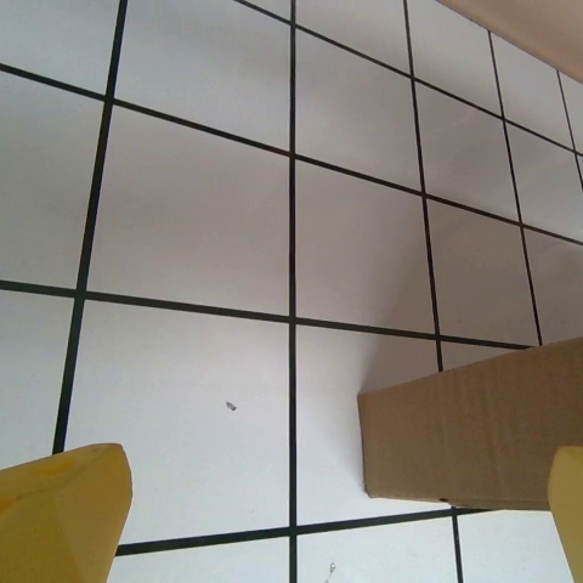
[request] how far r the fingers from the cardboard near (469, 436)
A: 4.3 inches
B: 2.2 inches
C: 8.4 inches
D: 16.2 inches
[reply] A
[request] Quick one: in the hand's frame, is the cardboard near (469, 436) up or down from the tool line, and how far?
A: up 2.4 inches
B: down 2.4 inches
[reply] B
